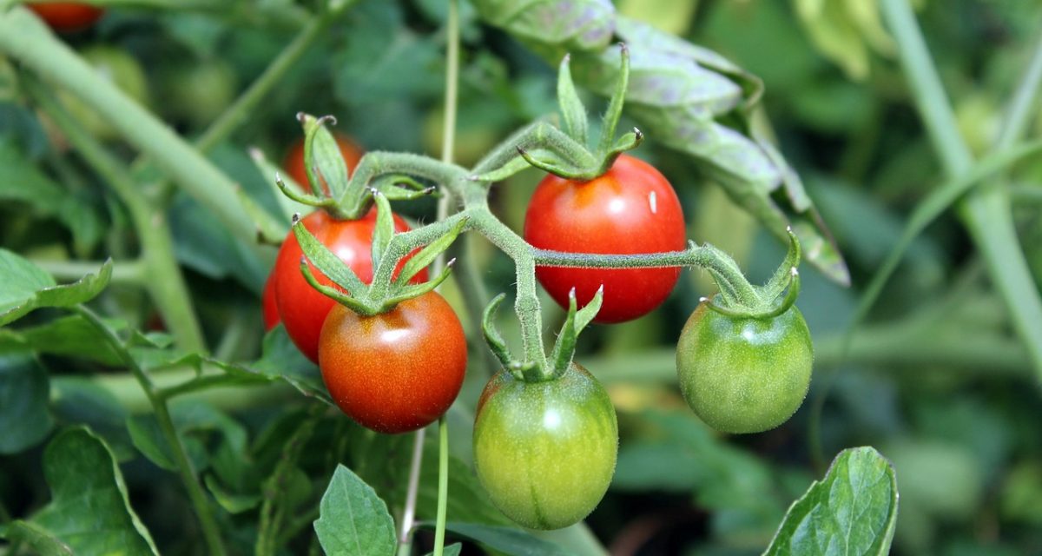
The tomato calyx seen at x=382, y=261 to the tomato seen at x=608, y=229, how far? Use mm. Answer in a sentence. The distance separating the tomato calyx seen at x=382, y=261 and the tomato seen at x=608, y=229 is roughly 47 mm.
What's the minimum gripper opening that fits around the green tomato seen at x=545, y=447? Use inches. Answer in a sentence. Measured across, the green tomato seen at x=545, y=447 comes to 1.0 in.
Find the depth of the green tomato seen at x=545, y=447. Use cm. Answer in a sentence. The distance between the lens and the green tomato seen at x=545, y=447 is 26.1 cm.
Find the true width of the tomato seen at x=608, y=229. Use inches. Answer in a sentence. The span of the tomato seen at x=608, y=229 from edge to edge is 1.2 in.
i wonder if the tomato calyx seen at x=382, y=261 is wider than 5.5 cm no
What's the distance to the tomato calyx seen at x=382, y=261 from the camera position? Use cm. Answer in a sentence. The distance from the camera to the tomato calyx seen at x=382, y=261 is 26.7 cm.
